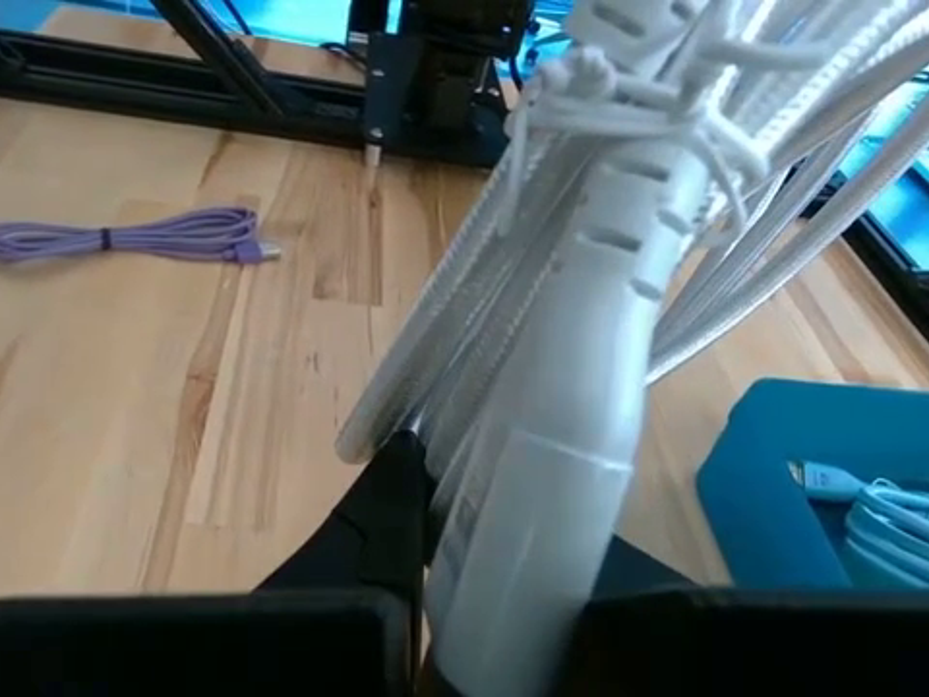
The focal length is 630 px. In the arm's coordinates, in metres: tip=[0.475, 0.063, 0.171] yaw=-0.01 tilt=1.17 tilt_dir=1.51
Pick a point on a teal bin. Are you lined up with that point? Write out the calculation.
Teal bin: pixel (906, 436)
Where the gripper would land if lowered straight down: (445, 456)
Gap right in the image: about 0.283 m
Gap up in the image: about 0.141 m
Image right, in the arm's axes = (cos(yaw), sin(yaw)) = (cos(-0.01), sin(-0.01)) = (1.000, -0.010)
Image up, in the arm's axes = (-sin(yaw), cos(yaw)) = (0.010, 1.000)
Move = gap right * image right + gap up * image up = 0.283 * (1.000, -0.010) + 0.141 * (0.010, 1.000) = (0.284, 0.138) m
New position = tip + move = (0.475, 0.063) + (0.284, 0.138) = (0.759, 0.201) m
Length of the move = sqrt(0.284^2 + 0.138^2) = 0.316 m
Lined up (within 0.02 m)? 0.316 >= 0.02, so no
